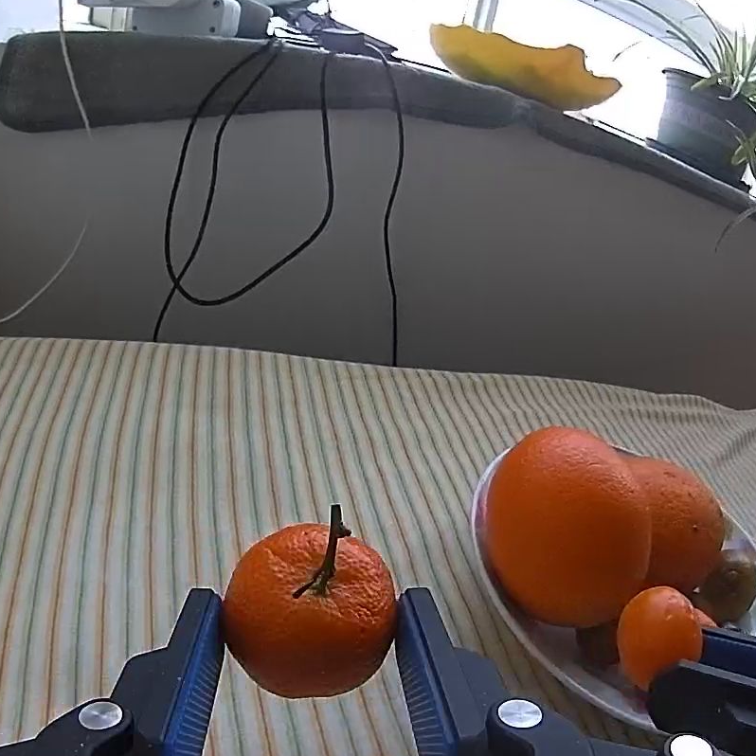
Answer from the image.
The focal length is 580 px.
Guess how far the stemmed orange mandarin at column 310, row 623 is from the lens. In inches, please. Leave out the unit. 4
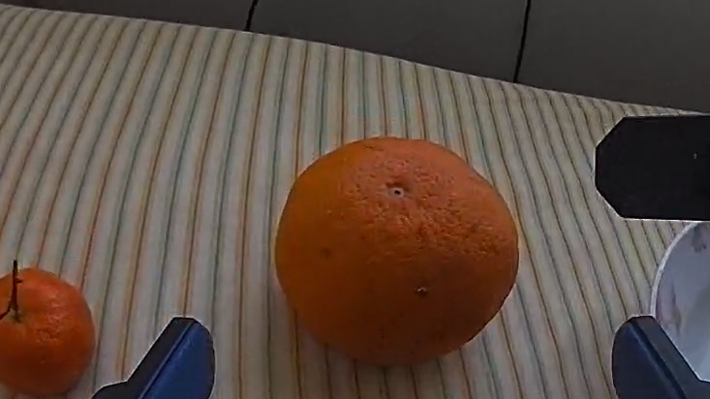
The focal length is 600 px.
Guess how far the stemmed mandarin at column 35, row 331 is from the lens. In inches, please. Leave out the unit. 5
